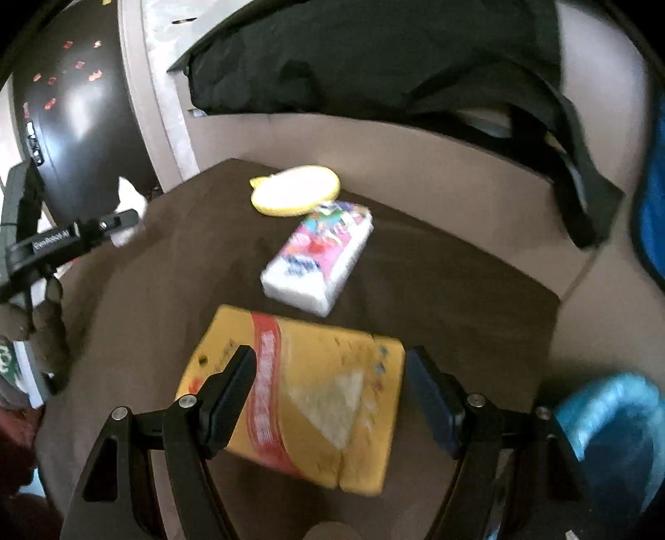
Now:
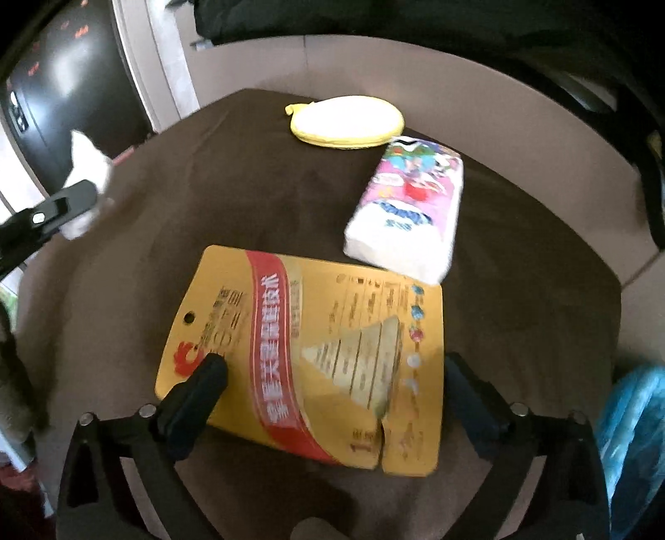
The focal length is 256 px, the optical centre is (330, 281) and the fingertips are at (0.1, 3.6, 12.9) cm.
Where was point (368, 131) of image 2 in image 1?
[307, 199]
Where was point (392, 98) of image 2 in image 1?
[336, 165]
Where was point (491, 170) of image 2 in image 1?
[413, 218]
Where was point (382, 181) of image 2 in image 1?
[295, 241]
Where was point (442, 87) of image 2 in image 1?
[372, 151]
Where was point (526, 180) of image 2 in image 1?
[446, 220]
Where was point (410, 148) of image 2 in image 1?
[328, 211]
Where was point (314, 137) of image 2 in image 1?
[265, 208]
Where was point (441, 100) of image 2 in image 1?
[372, 163]
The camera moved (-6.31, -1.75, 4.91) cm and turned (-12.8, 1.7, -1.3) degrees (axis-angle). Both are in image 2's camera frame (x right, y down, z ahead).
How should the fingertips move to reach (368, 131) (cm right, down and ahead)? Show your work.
In image 1: (307, 199)
Lens distortion: too large to triangulate
Depth by eye ≈ 18.9 cm
Right of the camera ≈ 3.2 cm
Down from the camera ≈ -12.8 cm
From the fingertips = (right, down, depth) − fingertips = (3.2, -12.8, 18.9) − (0.1, 3.6, 12.9) = (3.1, -16.4, 6.0) cm
Between the fingers? no
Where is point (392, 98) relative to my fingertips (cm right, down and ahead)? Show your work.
In image 1: (336, 165)
Lens distortion: too large to triangulate
Depth by eye ≈ 20.7 cm
Right of the camera ≈ 6.3 cm
Down from the camera ≈ -18.7 cm
From the fingertips = (right, down, depth) − fingertips = (6.3, -18.7, 20.7) − (0.1, 3.6, 12.9) = (6.2, -22.3, 7.8) cm
Between the fingers? no
